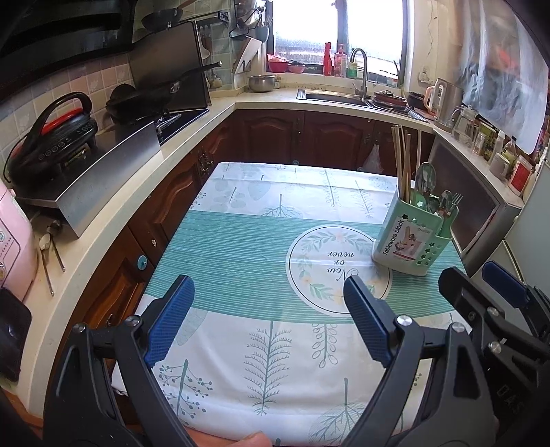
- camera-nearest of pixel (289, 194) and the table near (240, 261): The table near (240, 261)
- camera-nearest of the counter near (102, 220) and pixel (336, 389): Pixel (336, 389)
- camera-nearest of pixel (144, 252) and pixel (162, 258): Pixel (162, 258)
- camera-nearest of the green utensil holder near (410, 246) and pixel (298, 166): The green utensil holder near (410, 246)
